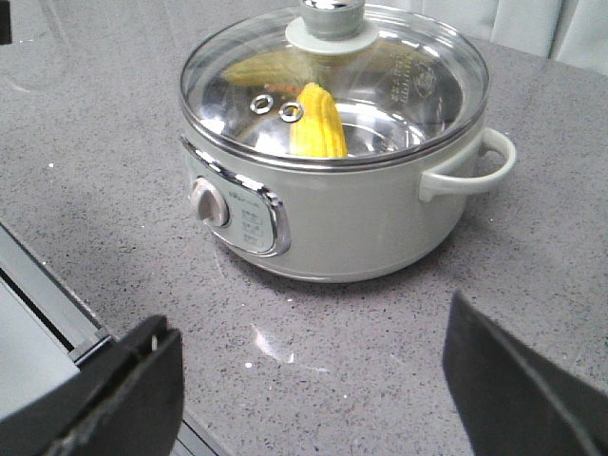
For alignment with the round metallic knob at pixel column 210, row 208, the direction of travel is left.
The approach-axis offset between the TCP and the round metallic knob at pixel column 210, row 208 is 22.6 centimetres.
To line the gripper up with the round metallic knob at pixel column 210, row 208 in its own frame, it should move 7.1 centimetres to the left and 4.4 centimetres down.
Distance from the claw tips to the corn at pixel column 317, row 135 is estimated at 24.4 centimetres.
